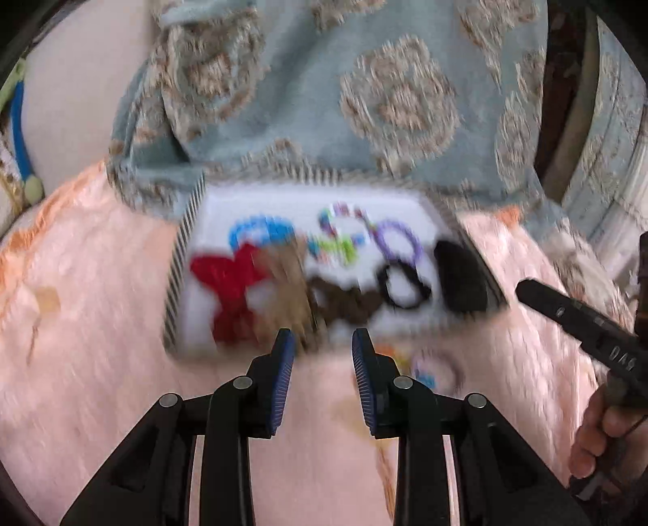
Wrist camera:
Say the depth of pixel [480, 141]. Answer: Depth: 33.7 centimeters.
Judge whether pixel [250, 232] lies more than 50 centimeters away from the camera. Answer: No.
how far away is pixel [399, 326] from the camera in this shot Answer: It's 22.2 centimeters away.
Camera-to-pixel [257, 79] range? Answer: 25.5 centimeters from the camera.
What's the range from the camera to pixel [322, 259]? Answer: About 25.5 centimeters from the camera.
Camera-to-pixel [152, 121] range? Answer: Around 24.4 centimeters.
